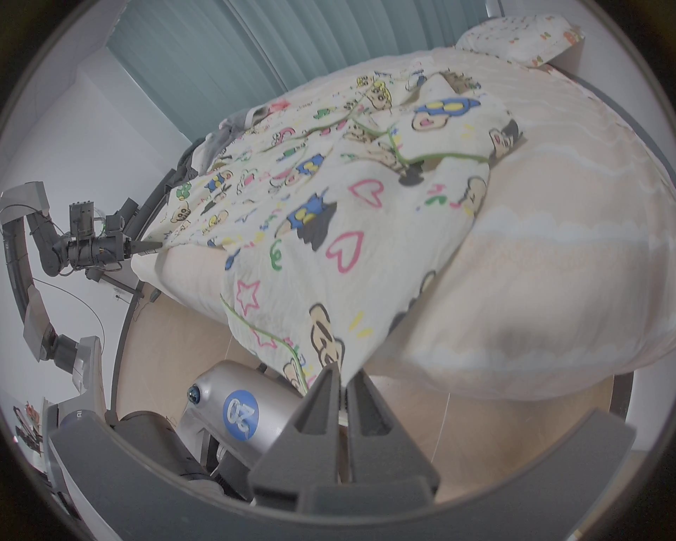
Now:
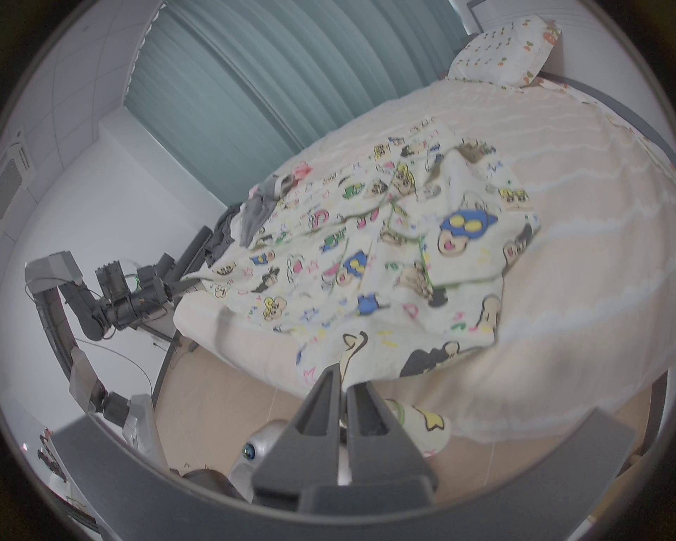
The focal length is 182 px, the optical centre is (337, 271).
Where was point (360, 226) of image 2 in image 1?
[323, 134]
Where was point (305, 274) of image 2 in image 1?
[255, 183]
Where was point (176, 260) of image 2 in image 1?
[140, 205]
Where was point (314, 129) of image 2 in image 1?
[303, 73]
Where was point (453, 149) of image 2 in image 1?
[438, 73]
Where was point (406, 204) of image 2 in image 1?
[379, 117]
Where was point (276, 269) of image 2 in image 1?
[228, 186]
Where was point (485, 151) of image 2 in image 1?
[470, 86]
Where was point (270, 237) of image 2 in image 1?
[230, 157]
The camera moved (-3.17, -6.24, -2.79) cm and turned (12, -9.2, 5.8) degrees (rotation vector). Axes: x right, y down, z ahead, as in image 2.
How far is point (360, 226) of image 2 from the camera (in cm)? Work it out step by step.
Same point in image 1: (323, 134)
Lens distortion: too large to triangulate
Depth ~ 26.0 cm
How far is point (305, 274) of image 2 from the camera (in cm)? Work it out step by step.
Same point in image 1: (255, 183)
Lens distortion: too large to triangulate
Depth ~ 27.6 cm
